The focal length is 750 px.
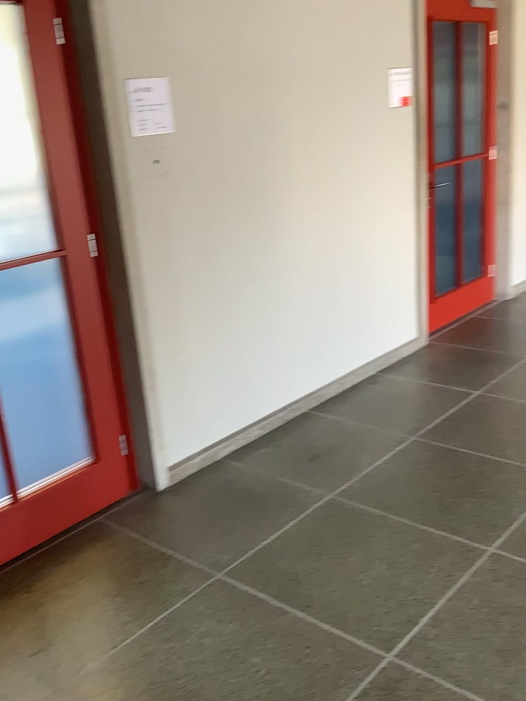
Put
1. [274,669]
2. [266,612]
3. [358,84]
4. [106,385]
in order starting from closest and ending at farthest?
[274,669] < [266,612] < [106,385] < [358,84]

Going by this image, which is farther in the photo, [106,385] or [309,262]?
[309,262]

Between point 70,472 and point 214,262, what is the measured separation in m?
1.11

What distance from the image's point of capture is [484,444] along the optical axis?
347 centimetres

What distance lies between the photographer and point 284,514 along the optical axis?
300cm

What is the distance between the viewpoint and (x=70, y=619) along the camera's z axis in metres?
2.44

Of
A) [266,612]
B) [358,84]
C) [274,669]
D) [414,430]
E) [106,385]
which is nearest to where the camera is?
[274,669]

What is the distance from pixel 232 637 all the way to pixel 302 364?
1.88 metres

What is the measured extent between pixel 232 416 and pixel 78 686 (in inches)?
64.4

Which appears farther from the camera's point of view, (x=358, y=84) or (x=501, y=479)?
(x=358, y=84)

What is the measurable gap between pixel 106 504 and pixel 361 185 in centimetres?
223

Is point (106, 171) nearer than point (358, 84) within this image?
Yes

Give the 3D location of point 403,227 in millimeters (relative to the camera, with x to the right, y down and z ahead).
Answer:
(861, -752, 4584)

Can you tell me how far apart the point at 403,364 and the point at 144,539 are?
7.41 ft

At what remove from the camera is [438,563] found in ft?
8.57

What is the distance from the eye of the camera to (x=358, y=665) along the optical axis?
85.3 inches

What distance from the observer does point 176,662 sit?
7.28 ft

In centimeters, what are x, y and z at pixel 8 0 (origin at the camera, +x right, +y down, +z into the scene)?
(-86, -118, 248)

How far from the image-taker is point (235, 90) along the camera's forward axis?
10.9 feet

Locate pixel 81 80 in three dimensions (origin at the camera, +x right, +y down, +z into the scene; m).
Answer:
(-0.67, -1.00, 2.74)

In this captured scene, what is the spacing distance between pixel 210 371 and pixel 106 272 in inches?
29.3

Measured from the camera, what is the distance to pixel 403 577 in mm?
2550

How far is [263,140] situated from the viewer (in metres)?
3.50
